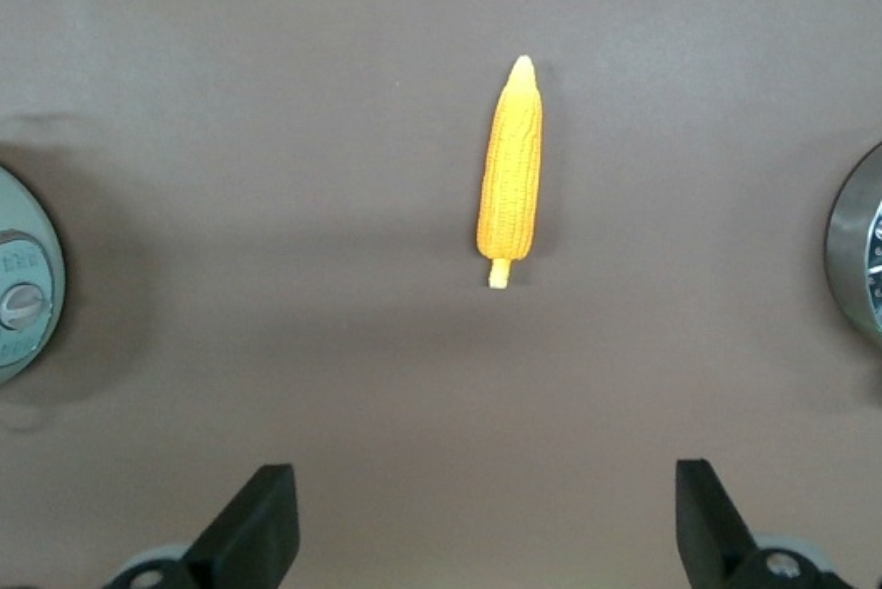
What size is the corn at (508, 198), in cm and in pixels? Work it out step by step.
Real size ≈ 21.1 cm
Edges: (498, 288), (525, 58)
Size in the image = √((525 - 498)² + (288 - 58)²) = 232 px
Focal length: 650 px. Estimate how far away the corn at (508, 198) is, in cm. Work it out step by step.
Distance from the camera = focal length × real size / size in the image = 650 × 21.1 / 232 = 59.1 cm
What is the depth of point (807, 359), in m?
0.628
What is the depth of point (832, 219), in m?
0.597
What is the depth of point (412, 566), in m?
0.677
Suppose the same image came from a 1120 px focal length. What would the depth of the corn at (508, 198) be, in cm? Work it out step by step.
Distance from the camera = focal length × real size / size in the image = 1120 × 21.1 / 232 = 101.9 cm
